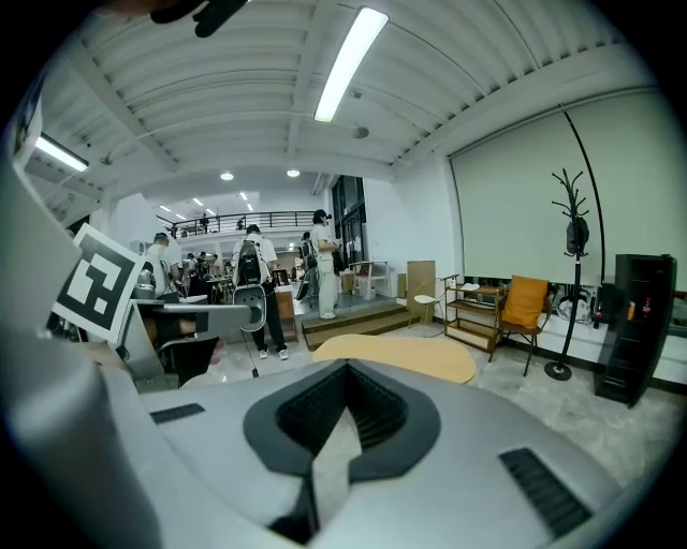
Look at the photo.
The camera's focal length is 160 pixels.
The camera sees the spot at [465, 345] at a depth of 64in.
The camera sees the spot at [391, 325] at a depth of 93in.
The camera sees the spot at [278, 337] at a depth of 71in.
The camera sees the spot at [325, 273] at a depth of 93in.
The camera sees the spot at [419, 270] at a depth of 105in.
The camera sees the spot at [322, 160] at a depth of 91in.
